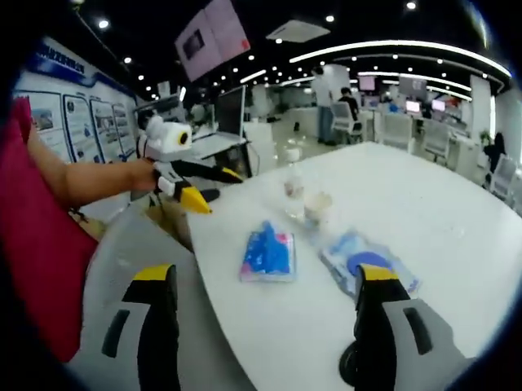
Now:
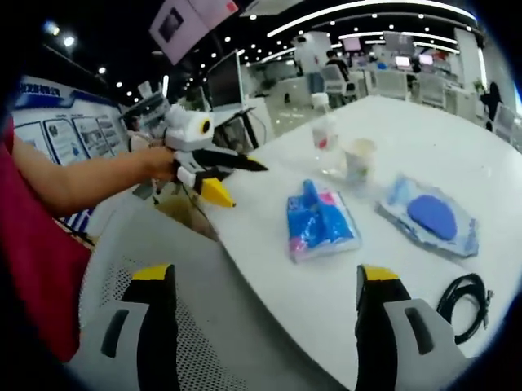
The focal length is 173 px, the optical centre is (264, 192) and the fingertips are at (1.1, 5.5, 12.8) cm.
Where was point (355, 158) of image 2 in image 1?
[310, 211]
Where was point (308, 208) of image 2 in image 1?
[263, 243]
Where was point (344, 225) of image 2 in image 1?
[286, 262]
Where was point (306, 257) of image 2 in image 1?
[249, 279]
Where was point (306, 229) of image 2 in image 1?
[258, 258]
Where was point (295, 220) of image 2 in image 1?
[251, 249]
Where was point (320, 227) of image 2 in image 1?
[265, 260]
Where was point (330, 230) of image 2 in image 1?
[274, 263]
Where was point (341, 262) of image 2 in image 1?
[275, 289]
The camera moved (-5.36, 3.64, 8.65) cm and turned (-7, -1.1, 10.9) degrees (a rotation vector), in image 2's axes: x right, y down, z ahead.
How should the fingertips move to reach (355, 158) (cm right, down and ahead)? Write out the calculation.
Match in image 1: (310, 211)
Lens distortion: too large to triangulate
Depth: about 26.7 cm
Right of the camera: about 15.7 cm
Down from the camera: about -5.9 cm
Offset = (right, down, depth) - fingertips = (15.7, -5.9, 26.7) - (1.1, 5.5, 12.8) = (14.6, -11.4, 13.9) cm
If I closed now, would that point be between the fingertips? no
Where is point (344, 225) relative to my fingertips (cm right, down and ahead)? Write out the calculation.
Match in image 1: (286, 262)
Lens distortion: too large to triangulate
Depth: about 23.6 cm
Right of the camera: about 12.0 cm
Down from the camera: about 4.9 cm
Offset = (right, down, depth) - fingertips = (12.0, 4.9, 23.6) - (1.1, 5.5, 12.8) = (10.9, -0.6, 10.8) cm
If I closed now, would that point be between the fingertips? no
